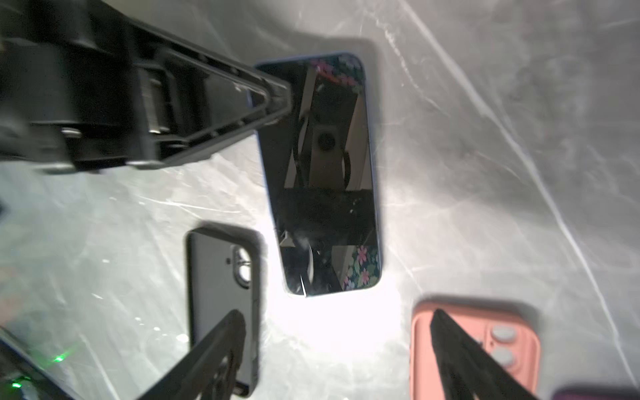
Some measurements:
In image coordinates, is the pink phone case at pixel (503, 334) located right or left of the black phone case at pixel (221, 293)?
=> right
Would 20 cm of travel straight ahead put the fingertips short of the black phone case at pixel (221, 293)? Write 1 for yes and 0 for no.
=> 0
Which vertical direction, in this photo, should the gripper move to close the distance between itself and the pink phone case at pixel (503, 334)?
=> down
